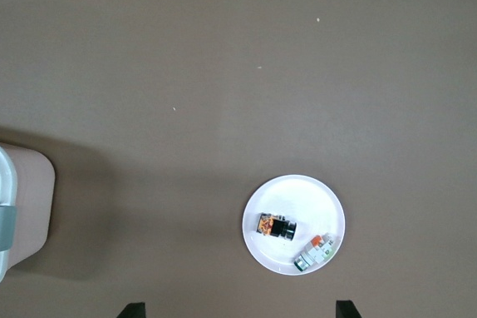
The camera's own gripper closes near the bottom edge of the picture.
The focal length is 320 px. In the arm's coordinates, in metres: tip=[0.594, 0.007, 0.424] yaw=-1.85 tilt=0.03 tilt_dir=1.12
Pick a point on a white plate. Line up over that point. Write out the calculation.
White plate: pixel (299, 197)
Going straight down, the gripper lands at: (260, 197)
Offset right in the image ~ 0.069 m
Offset up in the image ~ -0.001 m
Image right, in the arm's axes = (cos(yaw), sin(yaw)) = (cos(-1.85), sin(-1.85)) = (-0.276, -0.961)
Image up, in the arm's axes = (-sin(yaw), cos(yaw)) = (0.961, -0.276)
Move = offset right * image right + offset up * image up = 0.069 * (-0.276, -0.961) + (-0.001) * (0.961, -0.276) = (-0.020, -0.066) m
Goal = tip + move = (0.594, 0.007) + (-0.020, -0.066) = (0.574, -0.059) m
Distance to move = sqrt((-0.020)**2 + (-0.066)**2) = 0.069 m
Lined up to begin with (within 0.02 m)? 0.069 >= 0.02, so no
